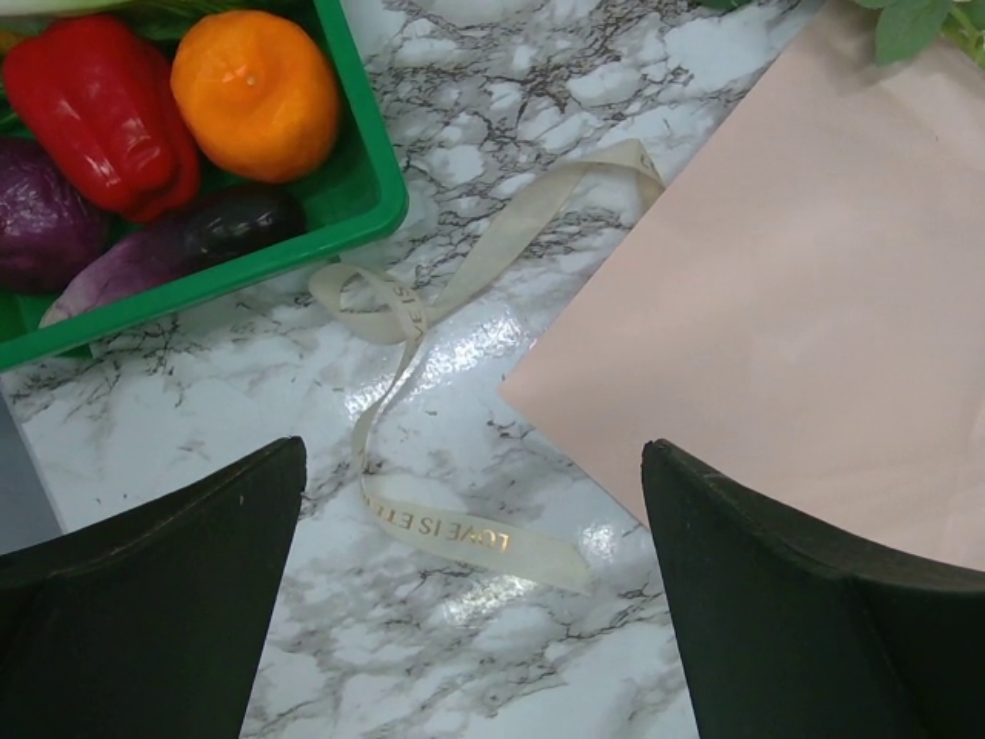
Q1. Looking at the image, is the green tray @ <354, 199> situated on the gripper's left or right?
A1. Left

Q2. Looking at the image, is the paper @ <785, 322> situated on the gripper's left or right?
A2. Right

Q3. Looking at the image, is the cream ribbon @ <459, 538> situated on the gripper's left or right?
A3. Left

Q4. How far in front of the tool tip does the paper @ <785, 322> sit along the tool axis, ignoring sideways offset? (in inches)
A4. 6.0 inches

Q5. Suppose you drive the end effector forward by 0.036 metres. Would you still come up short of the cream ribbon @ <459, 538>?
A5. Yes

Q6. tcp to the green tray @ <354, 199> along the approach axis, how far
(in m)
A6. 0.208 metres

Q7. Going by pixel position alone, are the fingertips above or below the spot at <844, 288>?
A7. Below

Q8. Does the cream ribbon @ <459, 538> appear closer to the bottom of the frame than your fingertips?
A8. Yes

